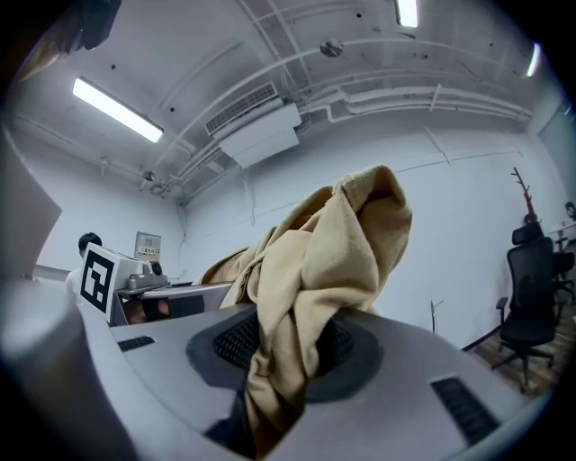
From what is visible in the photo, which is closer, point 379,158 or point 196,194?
point 379,158

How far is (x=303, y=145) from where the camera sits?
172.2 centimetres

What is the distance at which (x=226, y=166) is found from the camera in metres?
2.117

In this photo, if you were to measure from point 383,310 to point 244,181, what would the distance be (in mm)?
2270

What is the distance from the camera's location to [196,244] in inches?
83.66

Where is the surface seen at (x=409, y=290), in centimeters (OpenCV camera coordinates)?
(109.0, 50.6, 92.9)

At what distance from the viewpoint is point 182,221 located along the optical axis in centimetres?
238.5

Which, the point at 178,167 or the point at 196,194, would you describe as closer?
the point at 178,167

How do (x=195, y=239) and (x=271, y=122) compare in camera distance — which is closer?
(x=271, y=122)

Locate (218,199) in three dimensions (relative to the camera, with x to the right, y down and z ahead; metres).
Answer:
(-1.177, -0.588, 2.130)

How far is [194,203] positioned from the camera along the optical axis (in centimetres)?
242.3

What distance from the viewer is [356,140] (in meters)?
1.439

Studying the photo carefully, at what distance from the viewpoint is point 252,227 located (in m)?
1.723

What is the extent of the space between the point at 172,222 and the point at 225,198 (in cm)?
129.6

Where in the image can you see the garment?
(334,243)

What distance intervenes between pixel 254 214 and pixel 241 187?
0.560 m

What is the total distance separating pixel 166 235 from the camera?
2034 mm

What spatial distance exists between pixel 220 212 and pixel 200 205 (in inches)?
27.82
